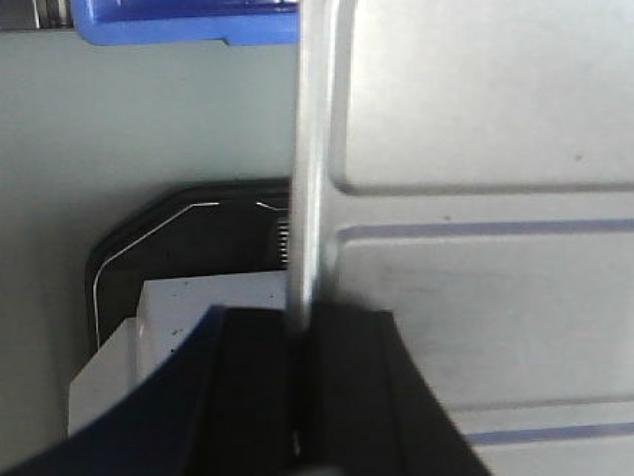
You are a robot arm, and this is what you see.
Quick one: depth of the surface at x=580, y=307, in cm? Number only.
13.8
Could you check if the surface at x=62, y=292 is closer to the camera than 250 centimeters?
Yes
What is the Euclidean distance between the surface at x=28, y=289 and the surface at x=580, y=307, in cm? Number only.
98.4
